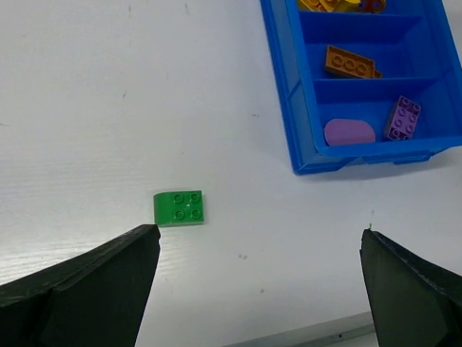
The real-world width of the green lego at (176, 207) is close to thirty-four millimetres.
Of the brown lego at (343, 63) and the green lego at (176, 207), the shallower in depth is the green lego.
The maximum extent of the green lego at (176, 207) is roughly forty-seven millimetres.
